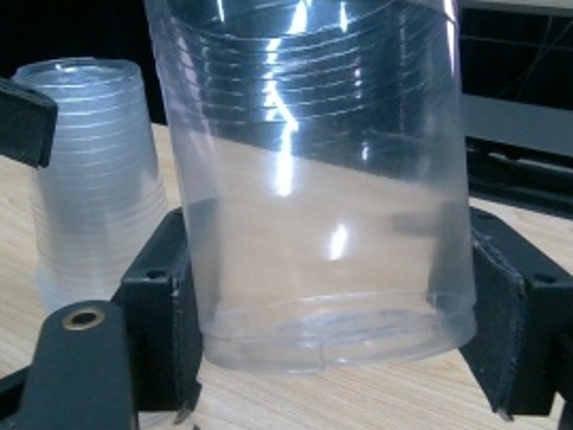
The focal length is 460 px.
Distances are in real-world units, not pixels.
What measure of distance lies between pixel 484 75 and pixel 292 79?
6.447 feet

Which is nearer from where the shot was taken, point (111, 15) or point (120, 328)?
point (120, 328)

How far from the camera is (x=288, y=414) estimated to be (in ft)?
0.858

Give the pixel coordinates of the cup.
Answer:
(314, 162)

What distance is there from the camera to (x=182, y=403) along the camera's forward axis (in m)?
0.081

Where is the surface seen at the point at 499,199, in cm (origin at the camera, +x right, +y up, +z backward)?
(81.4, 6.1, -177.6)

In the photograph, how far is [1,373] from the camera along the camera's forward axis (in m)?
0.276

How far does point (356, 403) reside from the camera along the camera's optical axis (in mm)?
269

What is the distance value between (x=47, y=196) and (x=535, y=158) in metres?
2.197

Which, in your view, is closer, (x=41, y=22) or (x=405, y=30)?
(x=405, y=30)

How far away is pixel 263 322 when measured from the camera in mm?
76

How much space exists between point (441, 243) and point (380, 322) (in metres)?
0.017

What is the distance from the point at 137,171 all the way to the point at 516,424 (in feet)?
0.804

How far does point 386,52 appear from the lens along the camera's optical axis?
7.5cm

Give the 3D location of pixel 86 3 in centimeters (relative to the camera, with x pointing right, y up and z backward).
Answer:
(-59.6, 63.1, -136.3)

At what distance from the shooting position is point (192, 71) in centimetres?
7.6

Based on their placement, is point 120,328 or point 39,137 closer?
point 120,328

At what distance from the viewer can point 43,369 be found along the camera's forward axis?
2.36 inches
